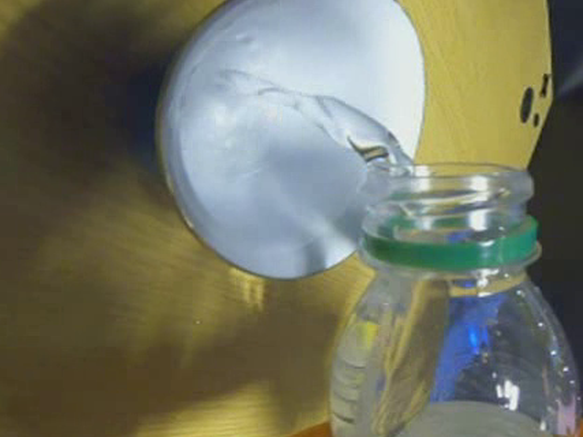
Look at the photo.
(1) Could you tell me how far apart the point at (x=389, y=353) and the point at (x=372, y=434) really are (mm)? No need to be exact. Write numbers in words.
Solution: Twenty-three millimetres.
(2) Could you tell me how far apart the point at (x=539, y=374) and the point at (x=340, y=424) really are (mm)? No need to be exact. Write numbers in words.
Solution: Forty-nine millimetres.
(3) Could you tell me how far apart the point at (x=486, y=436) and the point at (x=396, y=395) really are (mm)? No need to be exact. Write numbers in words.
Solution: Twenty-two millimetres.
